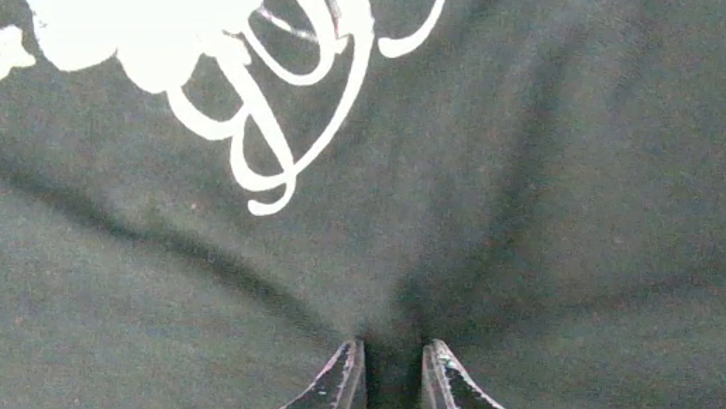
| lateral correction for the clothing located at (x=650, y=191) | right |
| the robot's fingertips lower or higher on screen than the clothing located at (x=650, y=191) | lower |
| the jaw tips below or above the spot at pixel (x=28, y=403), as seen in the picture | above |
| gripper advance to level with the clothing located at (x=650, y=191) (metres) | 0.02 |
